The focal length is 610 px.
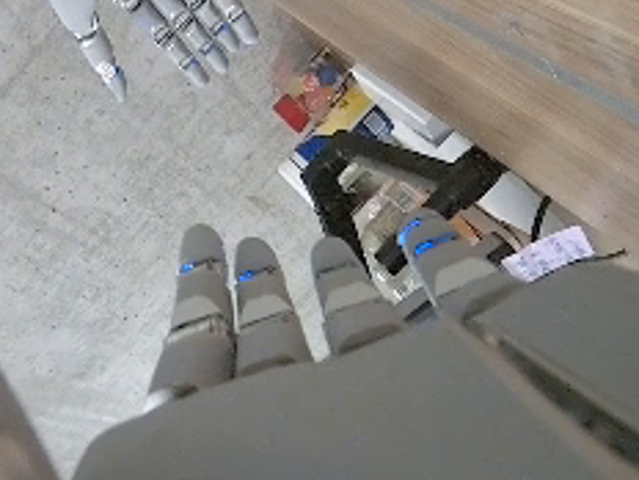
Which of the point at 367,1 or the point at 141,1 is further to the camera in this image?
the point at 367,1

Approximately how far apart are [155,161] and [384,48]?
60.8 centimetres

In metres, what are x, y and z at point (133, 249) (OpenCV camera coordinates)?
(-0.397, 0.021, 1.271)

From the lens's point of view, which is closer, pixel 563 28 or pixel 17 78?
pixel 563 28

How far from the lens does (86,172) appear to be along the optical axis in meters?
1.069

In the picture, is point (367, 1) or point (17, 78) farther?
point (17, 78)

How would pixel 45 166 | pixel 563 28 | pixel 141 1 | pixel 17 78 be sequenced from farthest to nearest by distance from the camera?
pixel 45 166 > pixel 17 78 > pixel 141 1 > pixel 563 28

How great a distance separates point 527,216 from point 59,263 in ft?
2.687

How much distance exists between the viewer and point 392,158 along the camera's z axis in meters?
0.873

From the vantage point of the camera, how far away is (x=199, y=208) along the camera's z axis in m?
1.331

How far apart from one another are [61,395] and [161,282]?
379mm

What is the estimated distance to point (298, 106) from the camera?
1196 millimetres

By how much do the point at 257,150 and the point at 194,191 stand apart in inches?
6.36

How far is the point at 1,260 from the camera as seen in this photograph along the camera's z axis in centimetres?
105.8

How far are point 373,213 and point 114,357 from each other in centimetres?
72.0

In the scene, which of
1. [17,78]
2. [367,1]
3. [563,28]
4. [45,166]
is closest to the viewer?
[563,28]

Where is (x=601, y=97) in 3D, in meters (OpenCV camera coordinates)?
(0.164, -0.082, 0.448)

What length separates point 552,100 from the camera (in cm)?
50.5

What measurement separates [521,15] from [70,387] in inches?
52.06

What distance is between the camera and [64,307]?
4.091 feet

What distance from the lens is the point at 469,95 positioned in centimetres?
62.7

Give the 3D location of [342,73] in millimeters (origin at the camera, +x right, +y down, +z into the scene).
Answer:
(32, -275, 1148)

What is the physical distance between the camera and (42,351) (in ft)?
4.225
